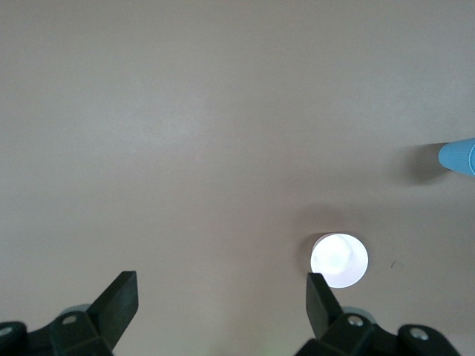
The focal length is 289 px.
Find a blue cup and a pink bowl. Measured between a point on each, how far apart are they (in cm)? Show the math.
Blue cup: at (460, 158), depth ≈ 52.4 cm
Pink bowl: at (339, 260), depth ≈ 63.5 cm
Offset across the image ≈ 28.6 cm
Depth offset = 63.5 - 52.4 = 11.1 cm
Straight-line distance = √(offset across the image² + depth offset²) = √(28.6² + 11.1²) = 30.7 cm
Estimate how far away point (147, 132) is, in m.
0.622
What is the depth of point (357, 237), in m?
0.631
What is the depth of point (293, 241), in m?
0.639
